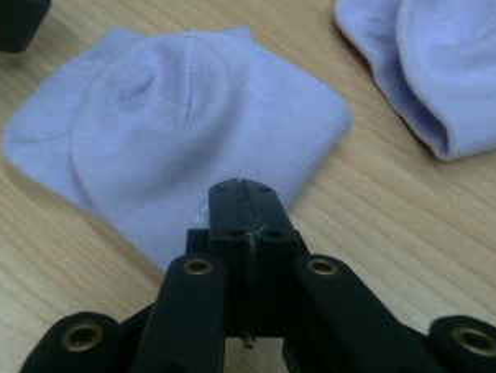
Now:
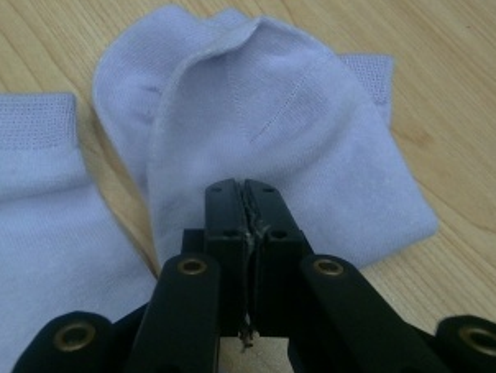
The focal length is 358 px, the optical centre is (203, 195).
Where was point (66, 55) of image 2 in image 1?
[192, 24]
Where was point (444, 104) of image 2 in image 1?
hidden
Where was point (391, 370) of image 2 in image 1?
on the gripper
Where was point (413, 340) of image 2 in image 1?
on the gripper
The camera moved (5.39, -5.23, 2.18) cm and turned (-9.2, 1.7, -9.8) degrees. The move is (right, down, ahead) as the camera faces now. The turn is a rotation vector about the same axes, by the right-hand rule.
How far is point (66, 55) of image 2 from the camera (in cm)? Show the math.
Same point in image 1: (192, 24)
Lens distortion: small
Without the rotation = (192, 24) rotated by (9.2, -1.7, 9.8) degrees = (217, -53)
Disparity in x = 217 - 66 = 151 px
Pixels from centre = 217 - 203 = 14 px
Depth = (focal length · move right - pixels from centre · move ahead) / disparity = (358 · 5.39 - 14 · 2.18) / 151 = (1929.62 - 30.52) / 151 = 1899.1 / 151 = 12.6 cm
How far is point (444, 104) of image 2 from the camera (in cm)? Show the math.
Same point in image 1: hidden, so can't triangulate
Depth ≈ 14.6 cm
